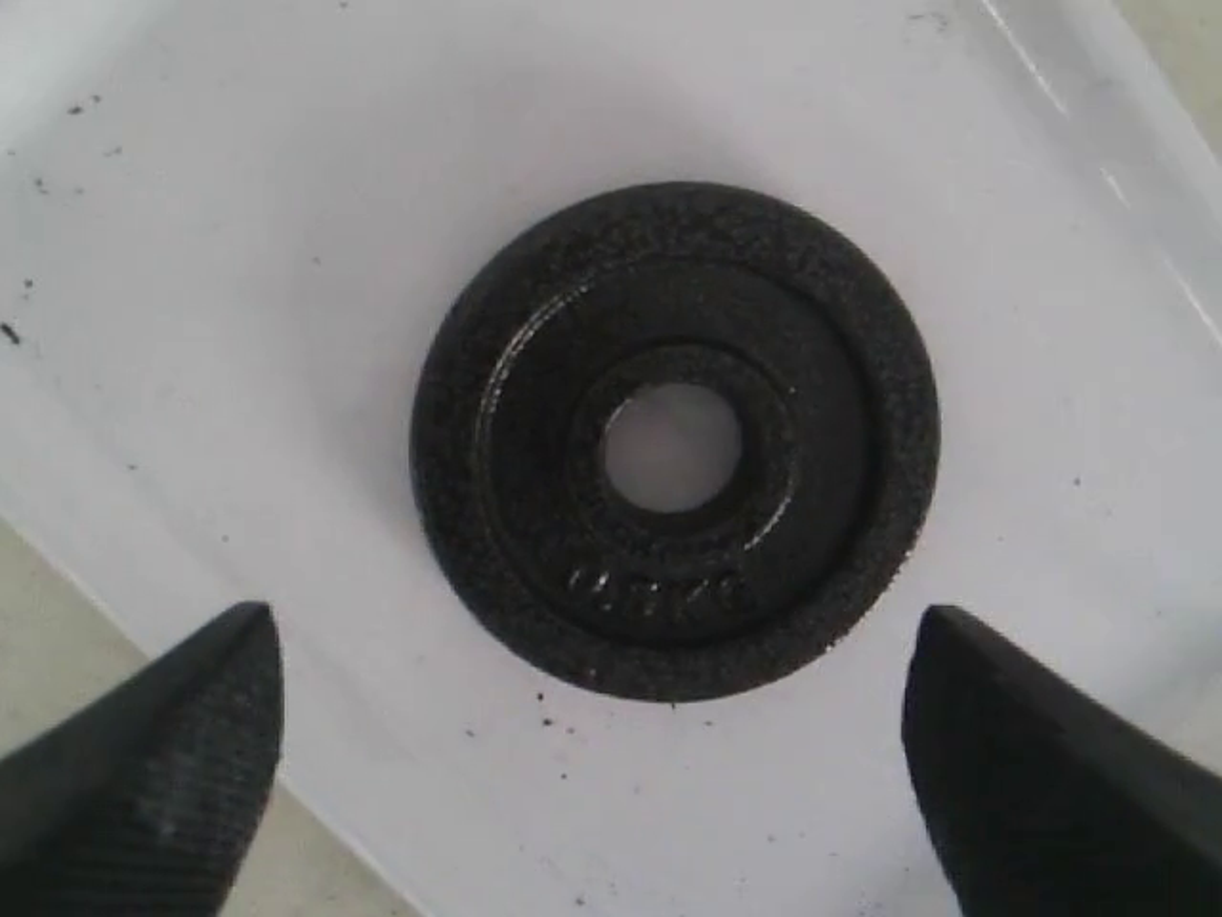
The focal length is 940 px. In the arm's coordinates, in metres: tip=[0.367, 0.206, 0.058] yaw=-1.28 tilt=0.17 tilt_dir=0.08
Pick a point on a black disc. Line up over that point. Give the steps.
Black disc: pixel (718, 287)
Where the gripper would land: (592, 555)
Offset right in the image: about 0.019 m
Offset up in the image: about 0.047 m
Image right, in the arm's axes = (cos(yaw), sin(yaw)) = (cos(-1.28), sin(-1.28)) = (0.287, -0.958)
Image up, in the arm's axes = (-sin(yaw), cos(yaw)) = (0.958, 0.287)
Move = offset right * image right + offset up * image up = 0.019 * (0.287, -0.958) + 0.047 * (0.958, 0.287) = (0.050, -0.005) m
Target = tip + move = (0.367, 0.206) + (0.050, -0.005) = (0.417, 0.201) m
Distance to move = sqrt(0.050^2 + (-0.005)^2) = 0.050 m
Lined up before moving (within 0.02 m)? 0.050 >= 0.02, so no
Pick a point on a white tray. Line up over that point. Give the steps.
White tray: pixel (249, 272)
Where the gripper would land: (592, 555)
Offset right in the image: about -0.059 m
Offset up in the image: about 0.047 m
Image right, in the arm's axes = (cos(yaw), sin(yaw)) = (cos(-1.28), sin(-1.28)) = (0.287, -0.958)
Image up, in the arm's axes = (-sin(yaw), cos(yaw)) = (0.958, 0.287)
Move = offset right * image right + offset up * image up = -0.059 * (0.287, -0.958) + 0.047 * (0.958, 0.287) = (0.028, 0.070) m
Target = tip + move = (0.367, 0.206) + (0.028, 0.070) = (0.395, 0.276) m
Distance to move = sqrt(0.028^2 + 0.070^2) = 0.075 m
Lined up before moving (within 0.02 m)? 0.075 >= 0.02, so no
